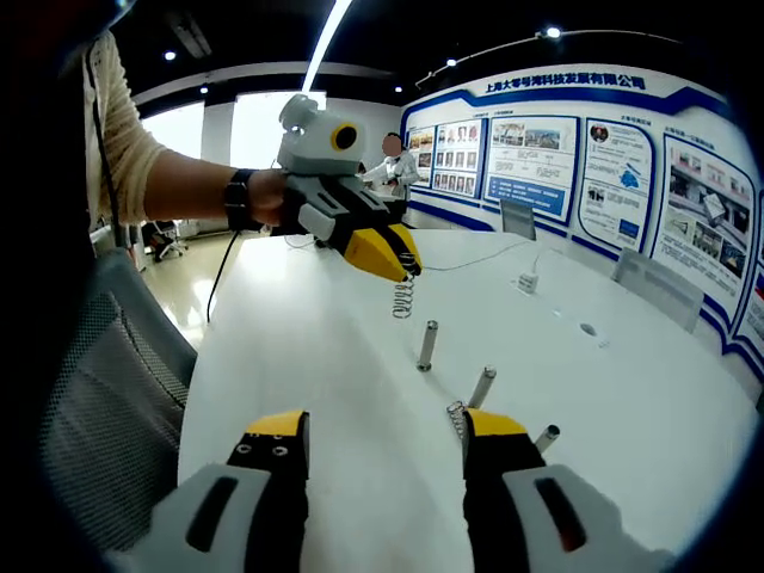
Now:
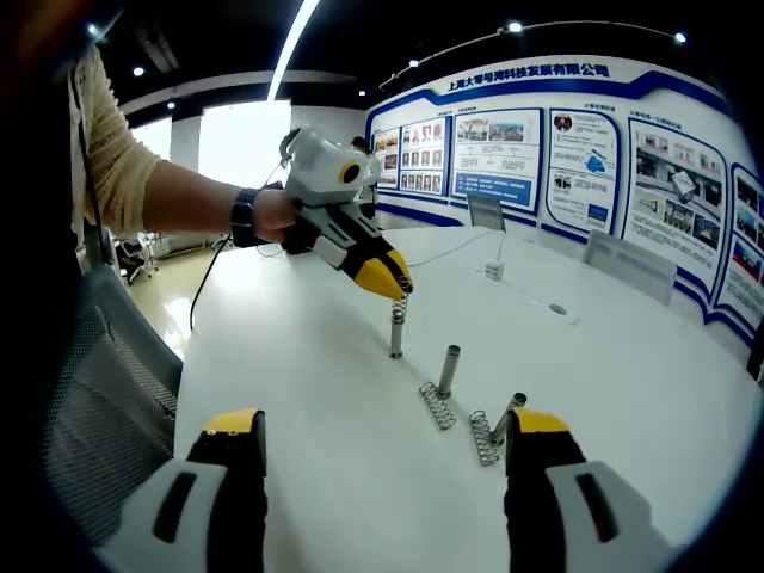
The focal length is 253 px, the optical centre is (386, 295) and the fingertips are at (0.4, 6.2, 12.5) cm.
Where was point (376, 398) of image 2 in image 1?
[400, 412]
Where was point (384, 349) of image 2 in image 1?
[413, 359]
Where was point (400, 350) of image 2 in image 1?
[429, 362]
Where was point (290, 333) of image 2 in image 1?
[312, 330]
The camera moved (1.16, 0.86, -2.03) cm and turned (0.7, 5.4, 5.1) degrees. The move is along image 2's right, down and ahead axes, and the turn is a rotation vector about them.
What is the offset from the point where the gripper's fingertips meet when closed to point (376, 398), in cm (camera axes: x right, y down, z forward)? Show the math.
Same point in image 1: (400, 412)
Lens distortion: too large to triangulate
Depth by eye ≈ 22.6 cm
Right of the camera ≈ -1.0 cm
Down from the camera ≈ 9.7 cm
Offset = (right, down, depth) - fingertips = (-1.0, 9.7, 22.6) - (0.4, 6.2, 12.5) = (-1.4, 3.5, 10.1) cm
Between the fingers? no
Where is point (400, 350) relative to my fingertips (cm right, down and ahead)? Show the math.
Same point in image 1: (429, 362)
Lens distortion: too large to triangulate
Depth by eye ≈ 28.1 cm
Right of the camera = (x - centre x) * depth / focal length = (400 - 386) * 28.1 / 253 = 1.6 cm
Down from the camera = (y - centre y) * depth / focal length = (350 - 295) * 28.1 / 253 = 6.1 cm
Offset = (right, down, depth) - fingertips = (1.6, 6.1, 28.1) - (0.4, 6.2, 12.5) = (1.2, -0.1, 15.6) cm
Between the fingers? no
